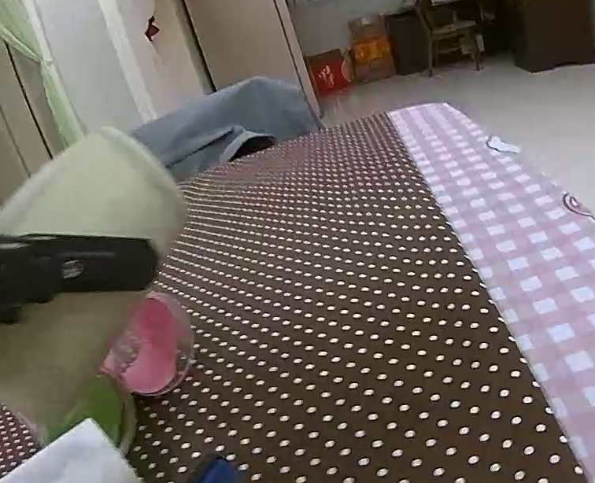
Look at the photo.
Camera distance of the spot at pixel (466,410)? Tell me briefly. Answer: I'd estimate 207 millimeters.
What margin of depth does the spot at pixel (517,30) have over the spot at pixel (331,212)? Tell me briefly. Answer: Something like 2869 millimeters.
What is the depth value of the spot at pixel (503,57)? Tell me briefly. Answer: Its depth is about 3965 millimeters.
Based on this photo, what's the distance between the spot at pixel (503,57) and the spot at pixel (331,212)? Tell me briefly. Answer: My estimate is 4283 millimeters.
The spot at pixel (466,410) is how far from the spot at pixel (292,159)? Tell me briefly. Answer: 480 millimeters
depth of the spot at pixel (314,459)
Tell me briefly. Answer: The spot at pixel (314,459) sits about 220 millimeters away.
